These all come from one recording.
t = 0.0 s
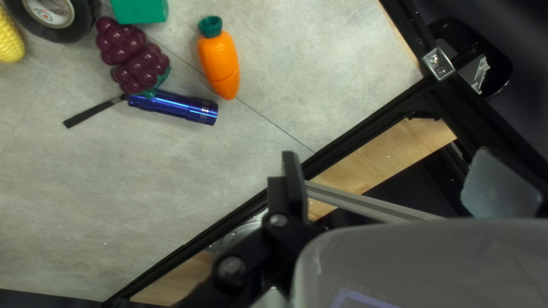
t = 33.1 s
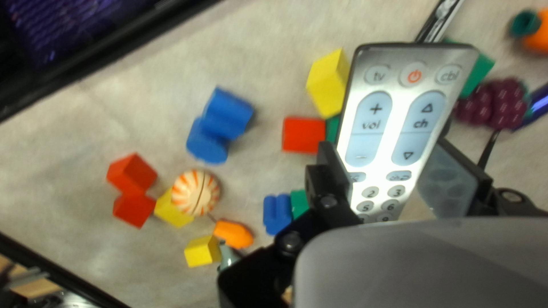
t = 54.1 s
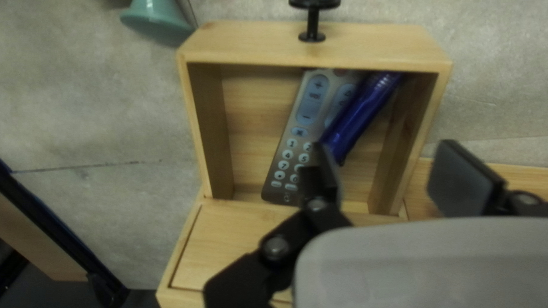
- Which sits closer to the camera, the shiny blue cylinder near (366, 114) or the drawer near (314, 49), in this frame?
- It looks like the drawer is nearer.
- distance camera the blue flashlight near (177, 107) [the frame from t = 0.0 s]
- Roughly 31.2 cm.
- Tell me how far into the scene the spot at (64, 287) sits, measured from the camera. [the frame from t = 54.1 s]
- Depth: 67.9 cm.
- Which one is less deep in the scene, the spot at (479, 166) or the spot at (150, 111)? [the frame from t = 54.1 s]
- The spot at (479, 166) is the nearer one.
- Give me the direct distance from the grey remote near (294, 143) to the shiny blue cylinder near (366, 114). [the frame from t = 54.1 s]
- Roughly 6.3 cm.
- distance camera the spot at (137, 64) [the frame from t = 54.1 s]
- Looks like 27.5 cm.
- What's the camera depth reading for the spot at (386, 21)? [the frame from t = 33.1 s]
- About 26.0 cm.
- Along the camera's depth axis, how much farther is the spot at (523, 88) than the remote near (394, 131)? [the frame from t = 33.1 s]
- Something like 12.7 cm.
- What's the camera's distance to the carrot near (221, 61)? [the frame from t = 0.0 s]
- The camera is 27.1 cm from the carrot near (221, 61).
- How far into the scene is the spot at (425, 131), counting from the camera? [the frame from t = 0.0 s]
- 42.9 cm, roughly.
